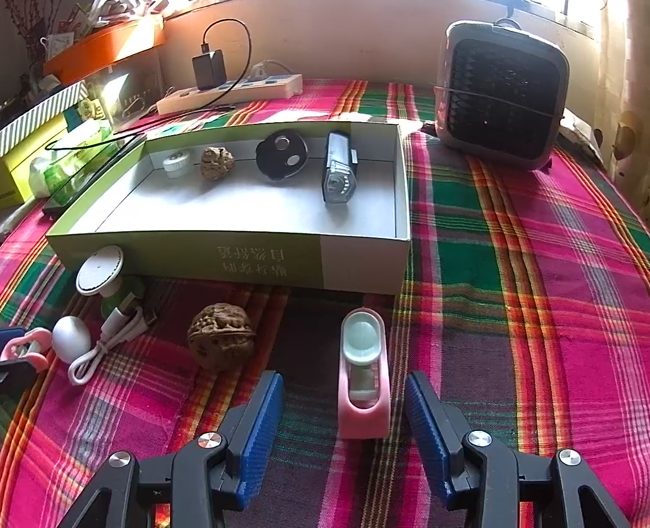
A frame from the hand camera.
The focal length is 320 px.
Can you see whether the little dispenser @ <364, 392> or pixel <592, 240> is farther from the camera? Pixel <592, 240>.
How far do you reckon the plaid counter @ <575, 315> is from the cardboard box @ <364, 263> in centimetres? 13 centimeters.
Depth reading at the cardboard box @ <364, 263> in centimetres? 14 centimeters.
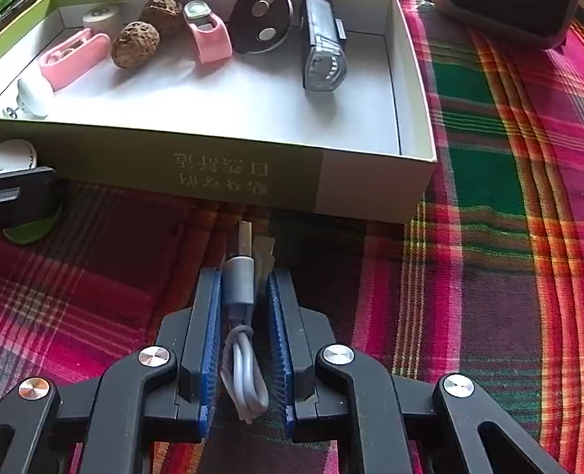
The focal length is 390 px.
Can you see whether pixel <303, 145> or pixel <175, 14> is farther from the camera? Pixel <175, 14>.
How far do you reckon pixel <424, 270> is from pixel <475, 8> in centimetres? 20 centimeters.
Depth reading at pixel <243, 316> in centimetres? 11 centimeters.
